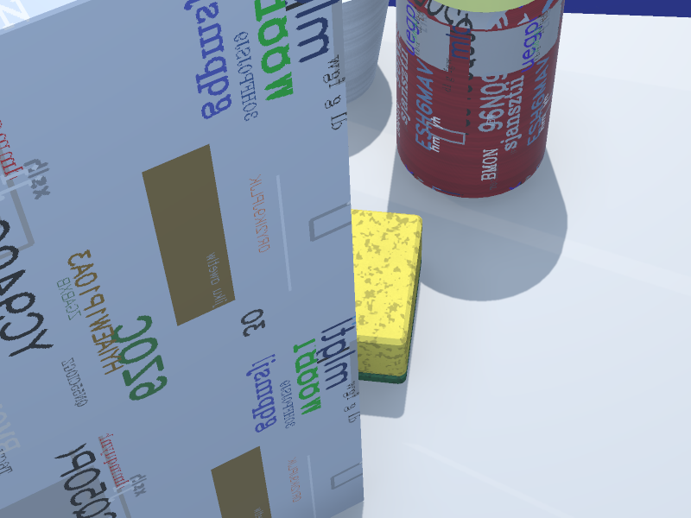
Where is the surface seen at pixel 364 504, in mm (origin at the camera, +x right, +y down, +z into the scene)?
(8, 104, 595)

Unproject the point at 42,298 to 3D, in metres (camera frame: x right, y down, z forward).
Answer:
(-0.084, 0.011, 0.390)

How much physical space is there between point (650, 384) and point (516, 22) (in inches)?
6.75

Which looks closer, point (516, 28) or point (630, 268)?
point (516, 28)

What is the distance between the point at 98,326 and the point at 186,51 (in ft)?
0.334

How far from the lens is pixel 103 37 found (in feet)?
1.084

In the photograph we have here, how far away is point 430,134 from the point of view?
65.5cm

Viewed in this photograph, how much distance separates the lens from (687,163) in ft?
2.292

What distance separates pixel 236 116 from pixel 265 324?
10.1cm

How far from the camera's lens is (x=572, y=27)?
75.7 centimetres

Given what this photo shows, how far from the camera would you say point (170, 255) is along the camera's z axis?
405mm

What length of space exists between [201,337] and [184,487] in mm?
89

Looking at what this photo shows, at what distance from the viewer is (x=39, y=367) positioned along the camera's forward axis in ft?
1.353

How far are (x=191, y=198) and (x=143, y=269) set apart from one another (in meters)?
0.028

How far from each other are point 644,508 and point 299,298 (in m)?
0.216

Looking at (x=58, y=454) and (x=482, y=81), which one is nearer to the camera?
(x=58, y=454)

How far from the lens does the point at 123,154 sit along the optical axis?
1.192ft

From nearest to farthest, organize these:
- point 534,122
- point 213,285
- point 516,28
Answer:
point 213,285
point 516,28
point 534,122

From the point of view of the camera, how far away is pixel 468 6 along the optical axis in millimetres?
585

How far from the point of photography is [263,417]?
1.641ft

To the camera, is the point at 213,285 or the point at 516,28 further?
the point at 516,28

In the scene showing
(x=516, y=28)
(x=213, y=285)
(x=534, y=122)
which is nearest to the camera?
(x=213, y=285)

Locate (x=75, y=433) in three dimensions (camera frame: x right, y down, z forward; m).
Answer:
(-0.086, 0.056, 0.448)
